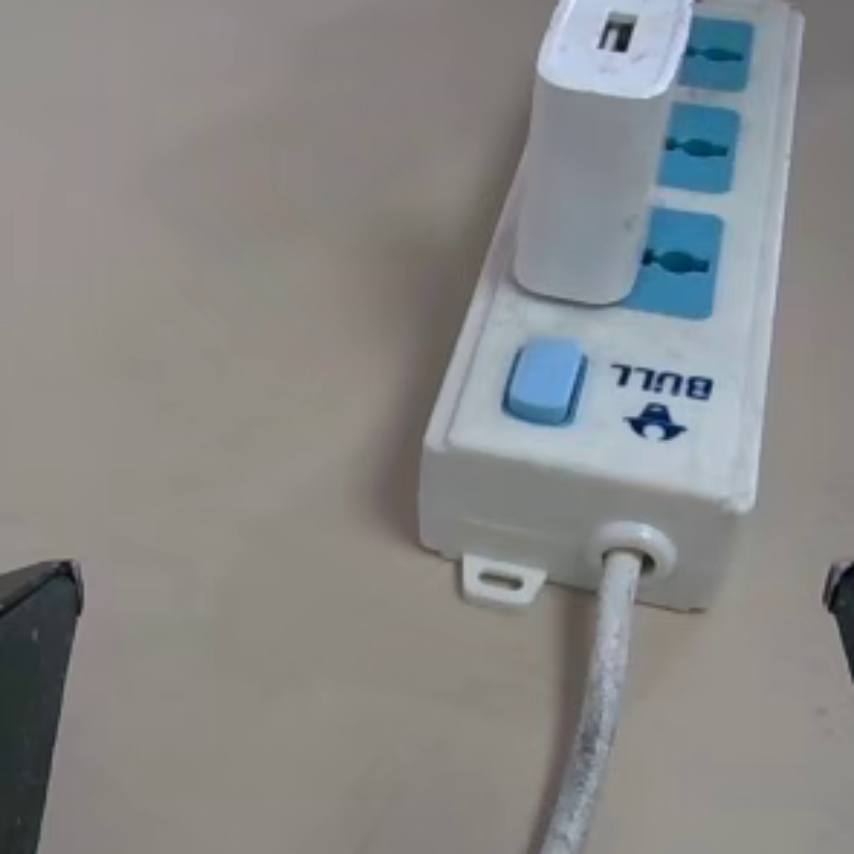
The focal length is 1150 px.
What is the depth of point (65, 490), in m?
0.24
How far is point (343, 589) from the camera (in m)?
0.22
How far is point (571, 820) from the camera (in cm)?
18.7
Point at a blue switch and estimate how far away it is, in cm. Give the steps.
Pixel: (542, 380)
Edge pixels: (511, 371), (579, 388)
Span in pixels = √((579 − 511)² + (388 − 371)²) = 70 px
Actual span ≈ 1.2 cm
Distance from the camera = focal length × actual span / span in pixels = 1150 × 1.2 / 70 = 19.7 cm
